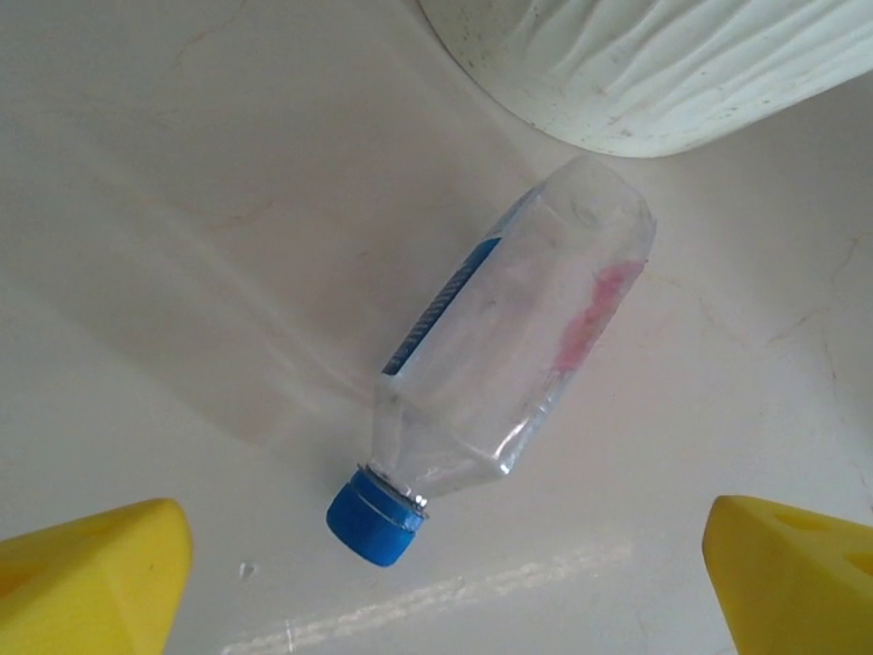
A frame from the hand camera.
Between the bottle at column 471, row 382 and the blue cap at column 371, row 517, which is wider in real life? the bottle
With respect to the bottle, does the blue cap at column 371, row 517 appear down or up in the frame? down
